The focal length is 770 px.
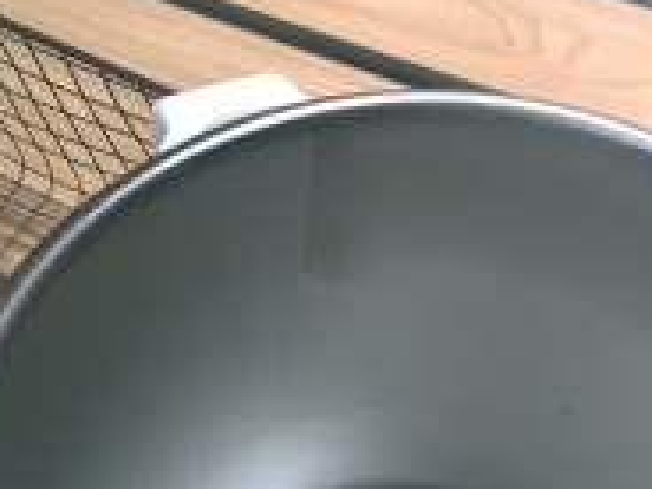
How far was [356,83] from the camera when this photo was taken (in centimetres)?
30.8

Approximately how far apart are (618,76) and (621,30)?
30 mm

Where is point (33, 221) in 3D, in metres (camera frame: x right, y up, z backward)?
(-0.101, 0.008, -0.273)

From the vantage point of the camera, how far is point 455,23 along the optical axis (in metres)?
0.328

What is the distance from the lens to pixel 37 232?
27.0 centimetres

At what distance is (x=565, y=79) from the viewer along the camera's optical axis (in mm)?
301

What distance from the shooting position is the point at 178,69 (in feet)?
1.047

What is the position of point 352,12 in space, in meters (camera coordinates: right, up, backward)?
(0.012, 0.099, -0.336)

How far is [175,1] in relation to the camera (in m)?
0.349

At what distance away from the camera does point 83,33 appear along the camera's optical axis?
0.338 metres

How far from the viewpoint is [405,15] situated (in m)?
0.333
